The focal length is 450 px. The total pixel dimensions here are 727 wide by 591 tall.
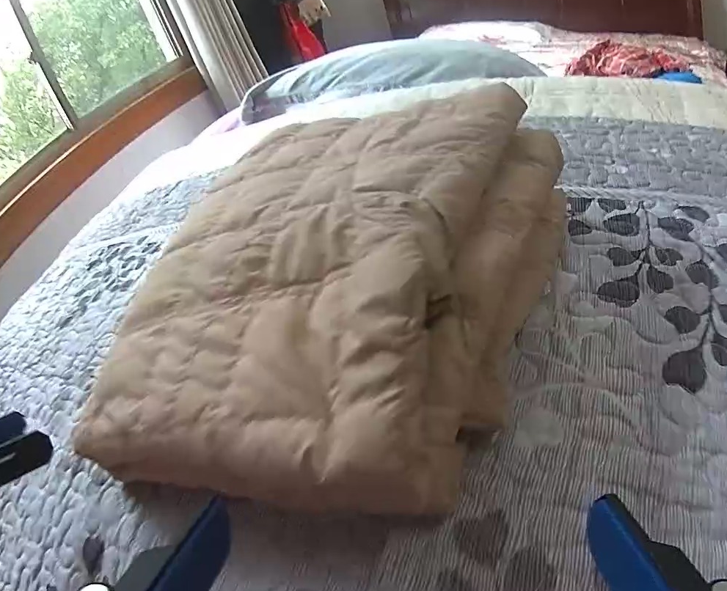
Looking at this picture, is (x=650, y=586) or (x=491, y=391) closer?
(x=650, y=586)

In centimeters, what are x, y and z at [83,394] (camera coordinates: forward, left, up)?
(30.4, 22.5, -6.7)

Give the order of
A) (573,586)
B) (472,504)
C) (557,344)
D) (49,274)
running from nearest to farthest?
(573,586)
(472,504)
(557,344)
(49,274)

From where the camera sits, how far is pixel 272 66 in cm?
209.7

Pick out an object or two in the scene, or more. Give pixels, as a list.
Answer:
- jacket [336,312]

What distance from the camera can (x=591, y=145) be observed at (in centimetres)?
32.7

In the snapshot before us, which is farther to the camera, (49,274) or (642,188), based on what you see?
(49,274)

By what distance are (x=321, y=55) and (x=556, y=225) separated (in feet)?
7.496

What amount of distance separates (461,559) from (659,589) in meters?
0.091

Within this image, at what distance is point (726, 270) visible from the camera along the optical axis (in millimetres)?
184

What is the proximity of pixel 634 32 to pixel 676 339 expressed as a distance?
259.9 centimetres

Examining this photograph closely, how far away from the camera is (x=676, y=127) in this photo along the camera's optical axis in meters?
0.323

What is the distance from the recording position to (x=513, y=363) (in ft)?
0.609

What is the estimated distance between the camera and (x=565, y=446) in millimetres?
150

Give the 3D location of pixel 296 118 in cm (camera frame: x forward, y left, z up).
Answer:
(67.1, 10.8, 28.2)

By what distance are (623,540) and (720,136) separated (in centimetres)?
39.8

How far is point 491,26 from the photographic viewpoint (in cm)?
203.7

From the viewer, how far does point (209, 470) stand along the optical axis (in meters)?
0.156
